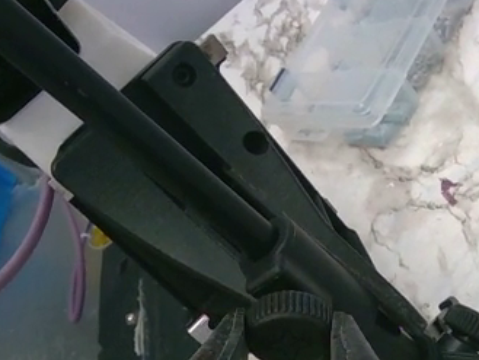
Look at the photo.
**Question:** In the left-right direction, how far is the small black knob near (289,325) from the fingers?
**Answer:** 0.1 centimetres to the left.

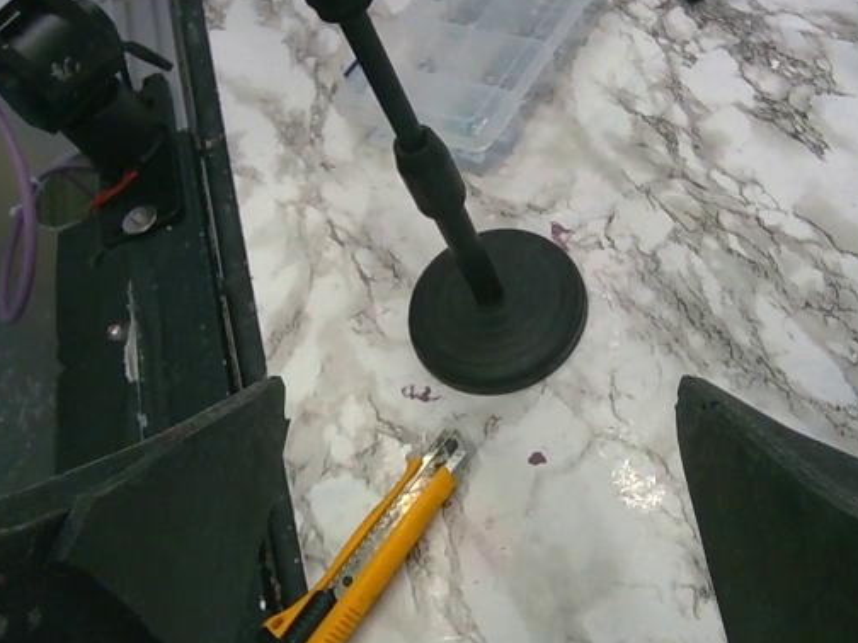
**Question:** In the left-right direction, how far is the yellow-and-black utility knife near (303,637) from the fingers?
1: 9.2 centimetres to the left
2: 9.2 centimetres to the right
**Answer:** 1

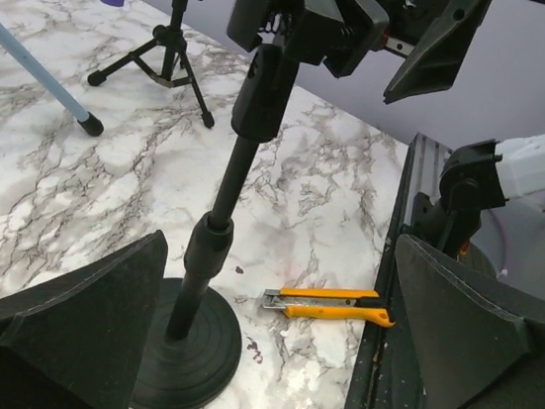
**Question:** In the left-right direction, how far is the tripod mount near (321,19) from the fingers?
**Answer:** 1.4 centimetres to the right.

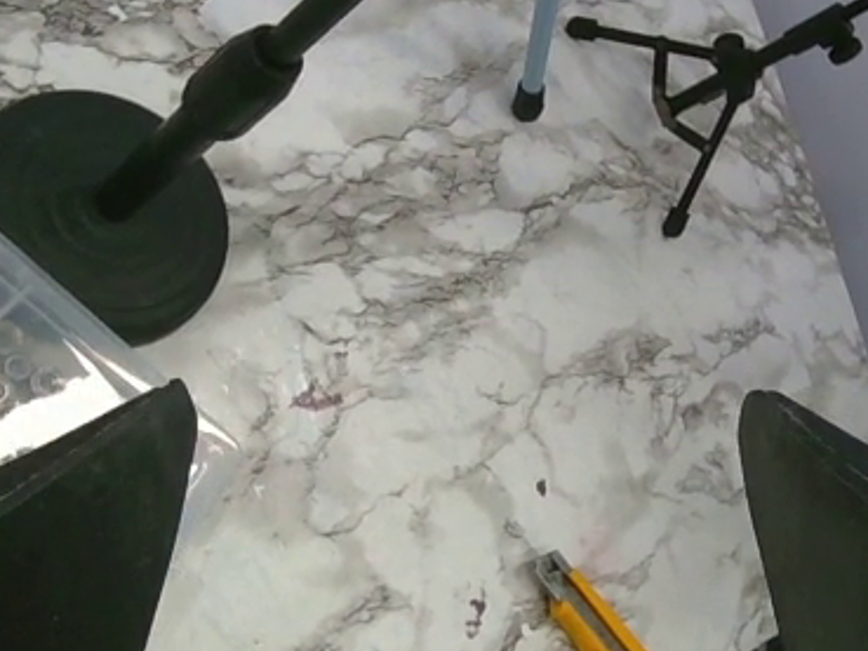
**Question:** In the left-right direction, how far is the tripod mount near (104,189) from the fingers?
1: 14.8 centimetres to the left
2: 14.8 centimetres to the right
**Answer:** 1

